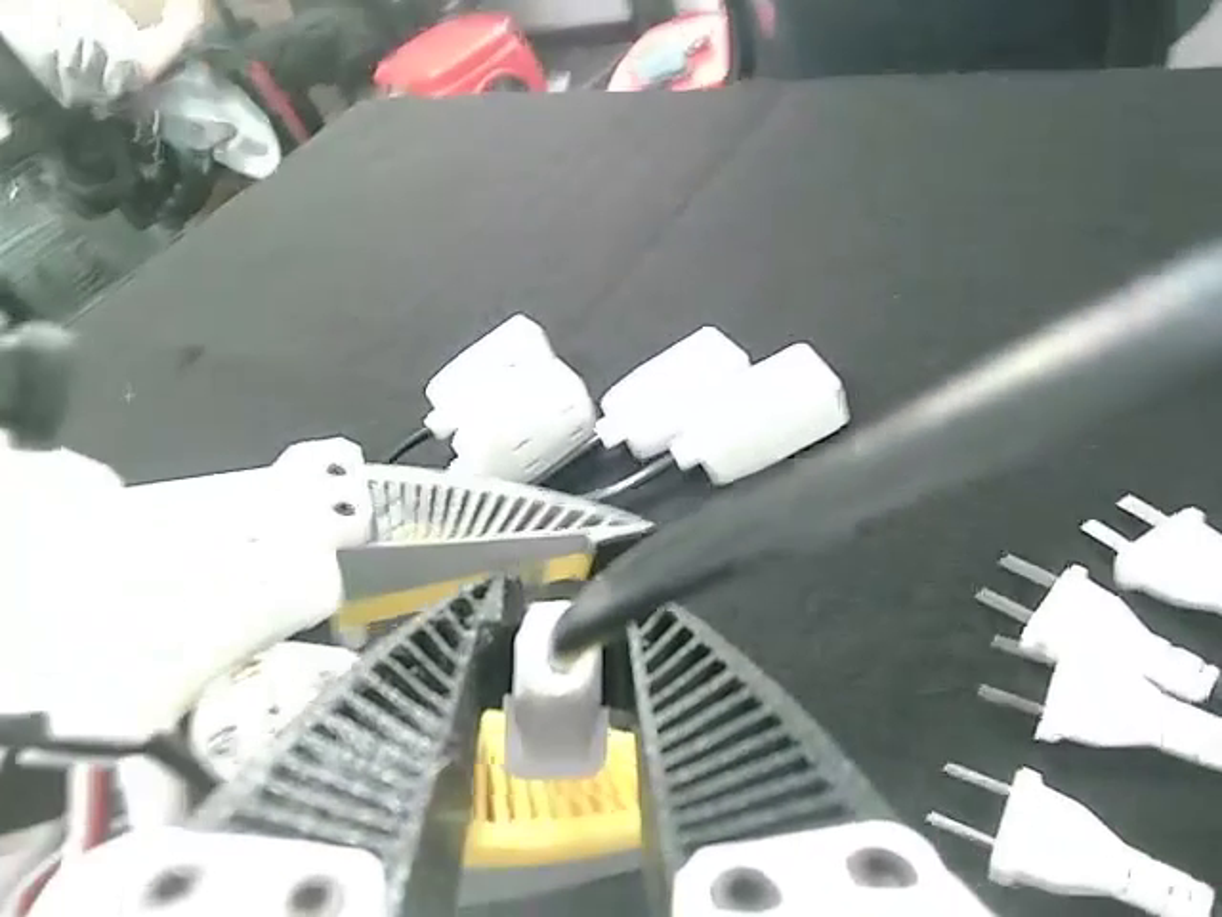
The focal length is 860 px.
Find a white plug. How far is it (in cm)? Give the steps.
Location: (554, 711)
Edges: (510, 691), (601, 688)
Size in pixels = sqrt((601 - 510)^2 + (691 - 688)^2) = 91 px
True size: about 1.3 cm
Depth = focal length * true size / size in pixels = 860 * 1.3 / 91 = 12.3 cm
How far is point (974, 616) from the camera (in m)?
0.224
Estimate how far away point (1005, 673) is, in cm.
21.3
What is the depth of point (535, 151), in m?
0.469
